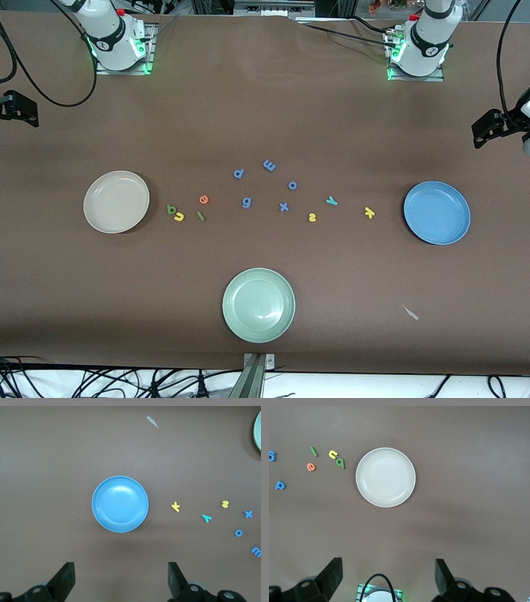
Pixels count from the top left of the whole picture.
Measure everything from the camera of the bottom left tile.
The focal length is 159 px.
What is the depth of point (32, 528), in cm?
59.9
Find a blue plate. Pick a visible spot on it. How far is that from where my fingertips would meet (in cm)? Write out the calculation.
Where the fingertips would meet: at (122, 565), depth ≈ 16.4 cm
Blue plate: at (120, 504), depth ≈ 56.7 cm
Forward = object depth - fingertip depth = 56.7 - 16.4 = 40.3 cm
Right of the fingertips ≈ -3.0 cm
Down from the fingertips ≈ -6.8 cm
Straight-line distance = √(forward² + right² + down²) = √(40.3² + (-3.0)² + (-6.8)²) = 41.0 cm
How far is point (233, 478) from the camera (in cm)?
54.4
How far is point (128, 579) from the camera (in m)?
0.60
